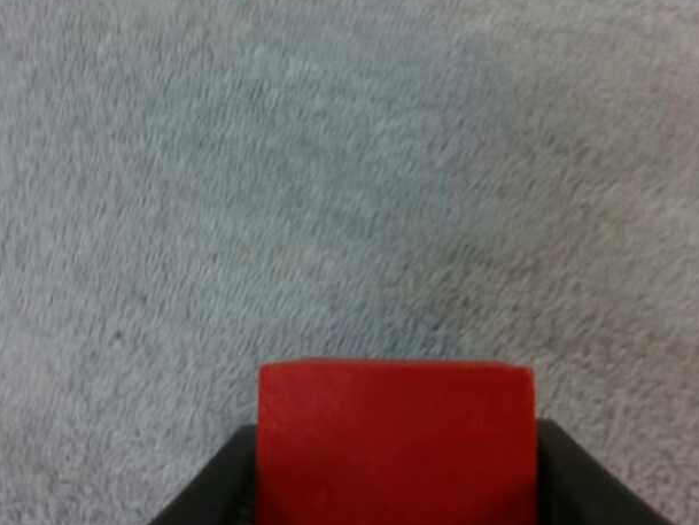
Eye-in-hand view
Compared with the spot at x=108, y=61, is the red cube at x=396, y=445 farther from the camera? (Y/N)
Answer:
N
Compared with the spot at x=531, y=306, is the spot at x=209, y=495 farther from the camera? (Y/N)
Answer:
N
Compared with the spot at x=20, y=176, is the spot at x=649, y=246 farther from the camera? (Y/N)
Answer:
N
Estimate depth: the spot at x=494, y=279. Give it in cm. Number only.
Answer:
23
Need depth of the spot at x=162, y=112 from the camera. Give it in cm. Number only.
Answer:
26
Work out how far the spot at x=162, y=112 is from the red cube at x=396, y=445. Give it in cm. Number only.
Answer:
20
